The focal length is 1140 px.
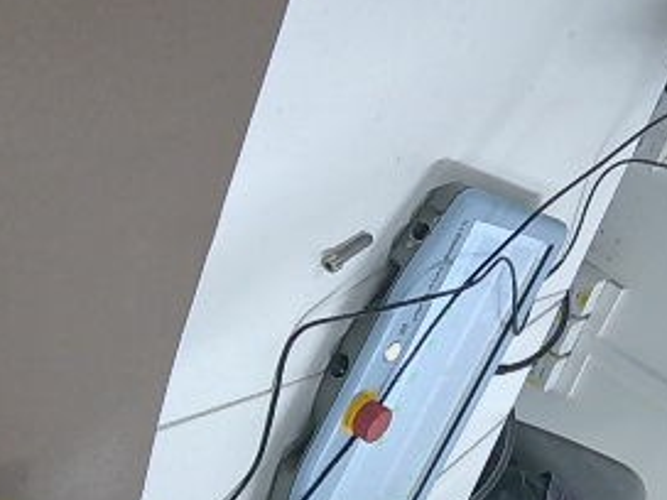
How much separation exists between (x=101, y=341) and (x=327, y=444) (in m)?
0.394

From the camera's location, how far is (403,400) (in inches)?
33.69

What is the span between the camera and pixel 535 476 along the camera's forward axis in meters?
1.402

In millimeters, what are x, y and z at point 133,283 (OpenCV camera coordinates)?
(-70, 12, 420)

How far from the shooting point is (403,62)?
68.1 cm

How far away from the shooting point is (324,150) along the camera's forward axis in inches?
26.09

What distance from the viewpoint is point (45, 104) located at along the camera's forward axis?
13.76 inches

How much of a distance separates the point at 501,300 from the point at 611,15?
0.779 ft

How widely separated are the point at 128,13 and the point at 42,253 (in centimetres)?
8.2

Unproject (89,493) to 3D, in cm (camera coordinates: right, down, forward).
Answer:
(-9.6, 9.7, 46.2)

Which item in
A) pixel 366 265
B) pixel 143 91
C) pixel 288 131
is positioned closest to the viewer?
pixel 143 91

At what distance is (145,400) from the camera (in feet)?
1.508

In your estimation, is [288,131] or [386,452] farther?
[386,452]

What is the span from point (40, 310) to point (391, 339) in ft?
1.370

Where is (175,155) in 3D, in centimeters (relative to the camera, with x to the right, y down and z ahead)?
(-5.3, -3.2, 40.3)

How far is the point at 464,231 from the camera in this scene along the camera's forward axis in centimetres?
79.0

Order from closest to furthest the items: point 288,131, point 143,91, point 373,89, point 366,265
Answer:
1. point 143,91
2. point 288,131
3. point 373,89
4. point 366,265

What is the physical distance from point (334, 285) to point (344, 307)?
3.3 centimetres

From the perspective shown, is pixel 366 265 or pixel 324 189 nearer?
pixel 324 189

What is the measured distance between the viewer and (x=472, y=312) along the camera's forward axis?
0.876 meters

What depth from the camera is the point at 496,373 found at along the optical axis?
1.004m

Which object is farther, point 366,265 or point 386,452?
point 386,452

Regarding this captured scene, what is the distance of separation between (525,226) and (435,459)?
0.267 meters
